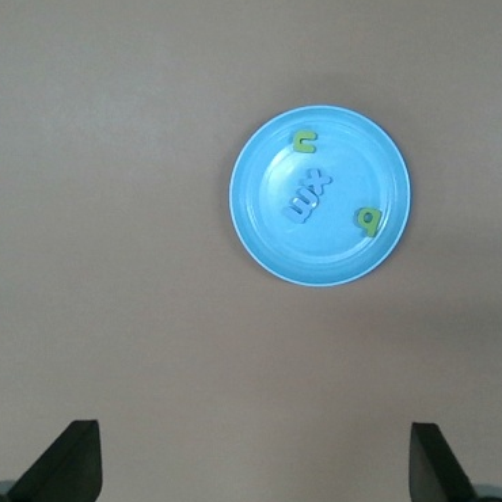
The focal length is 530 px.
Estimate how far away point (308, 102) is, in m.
0.589
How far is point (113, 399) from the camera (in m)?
0.651
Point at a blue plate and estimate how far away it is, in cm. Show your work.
Pixel: (320, 183)
Opposite edges: (229, 196), (409, 196)
Apparent size = 409 - 229 = 180 px
Physical size ≈ 19.8 cm
Depth = focal length · physical size / apparent size = 530 · 19.8 / 180 = 58.3 cm
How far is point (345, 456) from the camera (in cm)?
65.1
